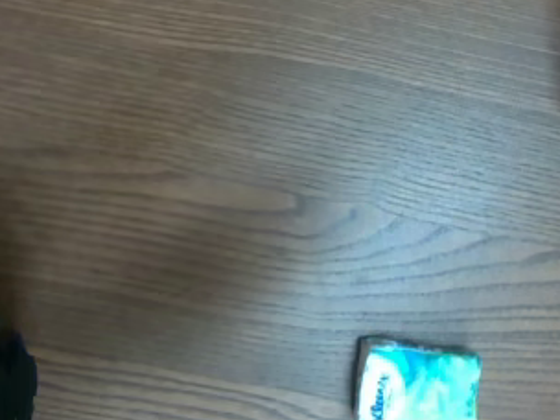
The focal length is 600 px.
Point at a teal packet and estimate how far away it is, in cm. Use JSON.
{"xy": [419, 380], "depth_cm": 36.3}
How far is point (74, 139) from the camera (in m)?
0.380
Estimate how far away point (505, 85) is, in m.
0.413
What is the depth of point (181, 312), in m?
0.377
